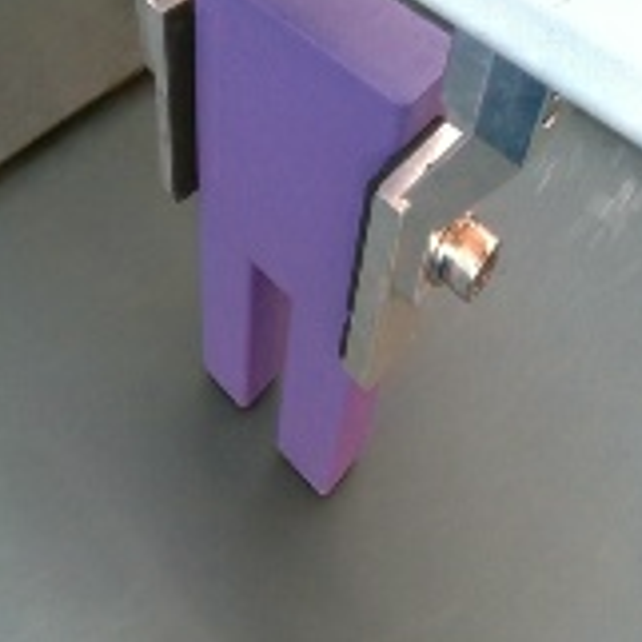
Prompt: Is pixel (x=636, y=396) further away from the camera than pixel (x=229, y=540)? Yes or no?
Response: Yes.

Prompt: Is pixel (x=261, y=109) further away from the camera than pixel (x=564, y=536)? Yes or no?
Response: No.

Prompt: Is pixel (x=29, y=356) further away from the camera than pixel (x=49, y=600)? Yes or no?
Response: Yes.

Prompt: camera to pixel (x=428, y=213) distance pls
Response: Roughly 12.0 cm.

